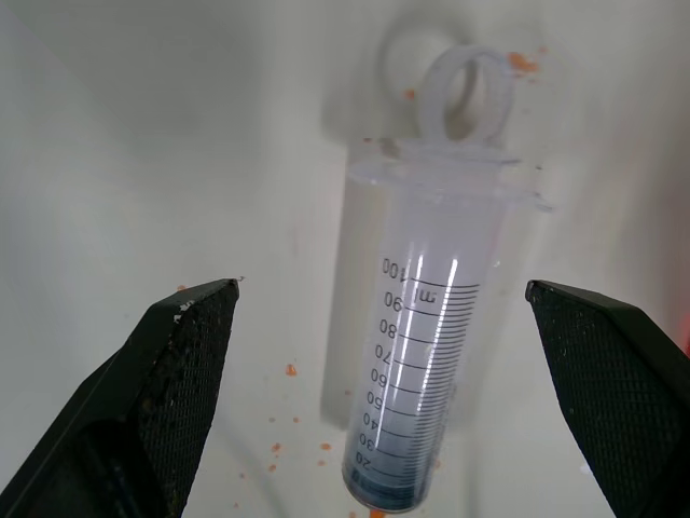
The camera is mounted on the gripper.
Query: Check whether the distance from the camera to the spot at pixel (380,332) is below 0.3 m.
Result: Yes
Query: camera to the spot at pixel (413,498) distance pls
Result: Estimated at 0.150 m.
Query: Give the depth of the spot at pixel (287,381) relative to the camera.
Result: 0.174 m from the camera.
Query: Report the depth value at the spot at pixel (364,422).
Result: The camera is 0.145 m from the spot at pixel (364,422).
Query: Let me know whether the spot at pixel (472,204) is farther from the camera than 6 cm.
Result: Yes
